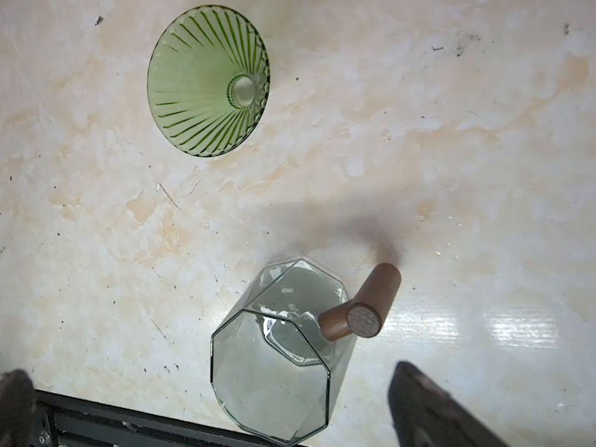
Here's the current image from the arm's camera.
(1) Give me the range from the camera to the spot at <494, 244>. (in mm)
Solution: 289
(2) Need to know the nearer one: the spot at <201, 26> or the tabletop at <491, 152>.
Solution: spot at <201, 26>
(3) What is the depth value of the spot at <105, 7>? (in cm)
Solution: 32.3
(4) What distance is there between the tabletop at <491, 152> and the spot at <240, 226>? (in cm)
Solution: 19.5
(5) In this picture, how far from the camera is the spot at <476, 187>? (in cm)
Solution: 28.4
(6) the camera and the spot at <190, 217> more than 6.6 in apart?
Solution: yes
